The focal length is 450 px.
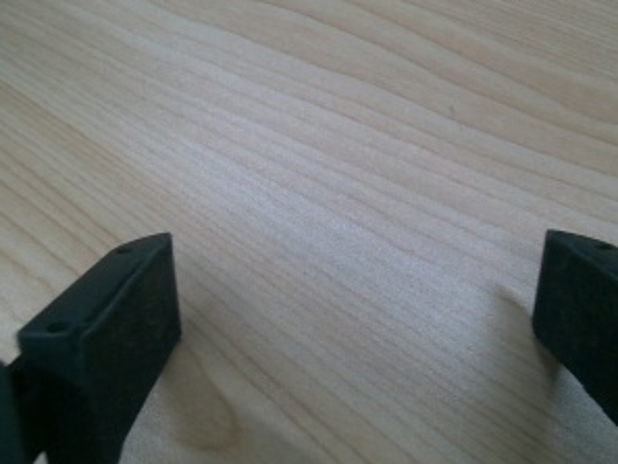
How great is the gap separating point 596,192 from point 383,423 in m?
0.082

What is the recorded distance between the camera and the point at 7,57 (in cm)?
14.4

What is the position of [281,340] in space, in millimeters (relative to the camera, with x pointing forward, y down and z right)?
(100, 24, -6)

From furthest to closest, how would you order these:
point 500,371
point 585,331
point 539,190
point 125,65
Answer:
point 125,65 > point 539,190 > point 500,371 > point 585,331

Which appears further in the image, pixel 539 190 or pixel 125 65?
pixel 125 65

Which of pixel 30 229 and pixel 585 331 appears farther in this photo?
pixel 30 229

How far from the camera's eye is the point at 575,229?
0.367ft

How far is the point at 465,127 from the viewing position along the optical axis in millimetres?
127

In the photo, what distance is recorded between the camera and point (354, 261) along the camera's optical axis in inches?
4.28

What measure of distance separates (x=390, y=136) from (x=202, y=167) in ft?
0.172

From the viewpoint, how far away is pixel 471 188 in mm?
118

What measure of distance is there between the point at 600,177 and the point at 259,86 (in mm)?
99

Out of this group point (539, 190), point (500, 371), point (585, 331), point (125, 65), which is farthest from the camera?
point (125, 65)

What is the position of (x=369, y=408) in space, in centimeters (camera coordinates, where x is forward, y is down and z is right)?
(9.3, 3.6, 1.2)

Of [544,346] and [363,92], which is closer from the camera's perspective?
[544,346]

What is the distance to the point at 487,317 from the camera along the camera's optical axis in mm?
102

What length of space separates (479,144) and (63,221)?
11.2cm

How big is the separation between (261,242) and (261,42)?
7.2 centimetres

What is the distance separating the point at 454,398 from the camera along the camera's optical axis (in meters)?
0.094

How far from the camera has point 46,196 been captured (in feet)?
0.389

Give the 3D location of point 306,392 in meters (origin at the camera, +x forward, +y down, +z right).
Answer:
(0.095, 0.033, 0.000)

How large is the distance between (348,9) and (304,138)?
58 millimetres

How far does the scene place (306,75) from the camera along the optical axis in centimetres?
13.8
